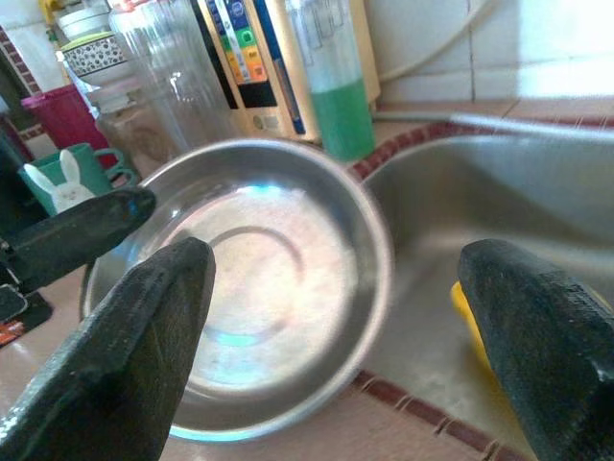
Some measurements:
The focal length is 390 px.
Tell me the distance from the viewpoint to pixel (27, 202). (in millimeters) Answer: 456 mm
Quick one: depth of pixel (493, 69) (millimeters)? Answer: 437 mm
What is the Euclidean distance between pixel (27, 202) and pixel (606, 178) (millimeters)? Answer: 612 mm
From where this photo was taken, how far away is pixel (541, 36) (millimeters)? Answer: 392 mm
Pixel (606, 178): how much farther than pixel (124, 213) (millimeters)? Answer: 123 mm
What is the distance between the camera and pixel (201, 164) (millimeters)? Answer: 235 mm
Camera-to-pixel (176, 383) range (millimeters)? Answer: 75 mm
